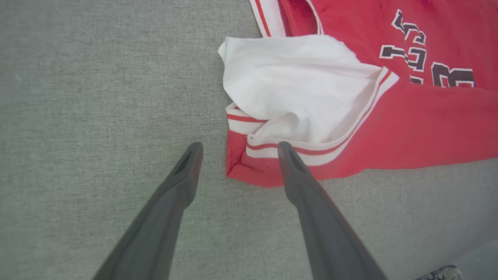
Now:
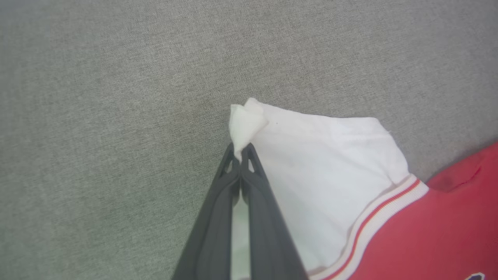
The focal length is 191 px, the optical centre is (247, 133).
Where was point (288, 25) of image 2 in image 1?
out of view
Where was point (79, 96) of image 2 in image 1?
out of view
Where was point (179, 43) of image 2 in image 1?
out of view
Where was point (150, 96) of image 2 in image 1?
out of view
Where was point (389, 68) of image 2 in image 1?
out of view
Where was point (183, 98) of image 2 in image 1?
out of view
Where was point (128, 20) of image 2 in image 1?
out of view
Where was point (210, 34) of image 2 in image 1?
out of view
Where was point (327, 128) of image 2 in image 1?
out of view
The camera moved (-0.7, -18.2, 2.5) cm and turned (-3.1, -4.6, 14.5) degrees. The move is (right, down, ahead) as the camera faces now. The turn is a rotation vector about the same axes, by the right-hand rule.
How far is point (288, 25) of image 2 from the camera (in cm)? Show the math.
Same point in image 1: out of view, so can't triangulate
Depth ≈ 15.9 cm
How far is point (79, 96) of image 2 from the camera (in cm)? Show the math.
Same point in image 1: out of view, so can't triangulate
Depth ≈ 13.5 cm
